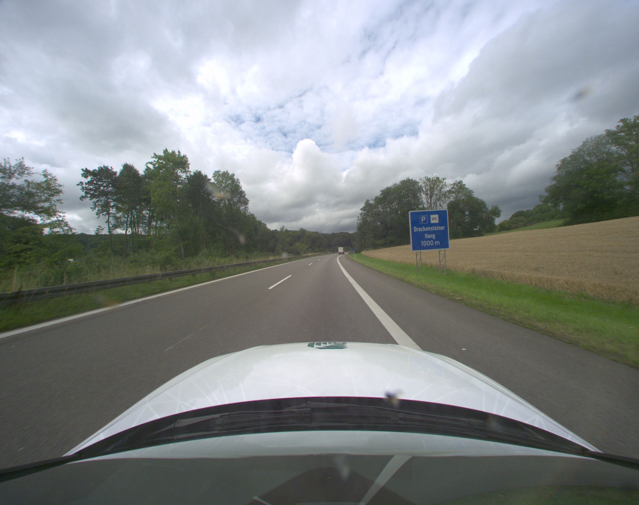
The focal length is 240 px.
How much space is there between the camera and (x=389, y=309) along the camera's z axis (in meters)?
6.30

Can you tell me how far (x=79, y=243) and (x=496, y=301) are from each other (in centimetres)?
3965

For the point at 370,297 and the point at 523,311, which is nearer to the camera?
the point at 523,311

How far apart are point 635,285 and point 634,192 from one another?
65244 mm

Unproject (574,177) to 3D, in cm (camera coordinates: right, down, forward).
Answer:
(5534, -1599, 5283)

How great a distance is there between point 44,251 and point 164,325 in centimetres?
3631

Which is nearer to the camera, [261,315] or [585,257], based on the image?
[261,315]

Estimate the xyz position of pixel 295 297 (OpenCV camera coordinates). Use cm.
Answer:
(-98, 156, 819)

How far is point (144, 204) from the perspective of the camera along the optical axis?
49.3 m

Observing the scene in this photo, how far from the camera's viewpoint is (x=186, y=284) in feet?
37.8

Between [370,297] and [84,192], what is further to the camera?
[84,192]

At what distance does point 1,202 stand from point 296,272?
797 inches

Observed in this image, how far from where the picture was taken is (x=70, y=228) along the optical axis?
89.4ft

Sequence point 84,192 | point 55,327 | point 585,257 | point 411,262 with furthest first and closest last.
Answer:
point 84,192, point 411,262, point 585,257, point 55,327

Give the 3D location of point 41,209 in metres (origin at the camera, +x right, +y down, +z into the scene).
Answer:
(-21.76, -3.13, 18.44)

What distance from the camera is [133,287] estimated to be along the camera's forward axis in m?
8.83

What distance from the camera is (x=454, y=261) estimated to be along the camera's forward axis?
2330 cm

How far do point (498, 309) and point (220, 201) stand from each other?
55.7 metres

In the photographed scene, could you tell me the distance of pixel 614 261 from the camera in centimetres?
1260

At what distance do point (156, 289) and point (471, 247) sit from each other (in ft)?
122

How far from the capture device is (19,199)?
55.5ft

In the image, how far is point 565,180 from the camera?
178ft

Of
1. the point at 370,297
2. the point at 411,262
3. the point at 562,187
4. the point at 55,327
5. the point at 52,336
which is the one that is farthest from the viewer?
the point at 562,187
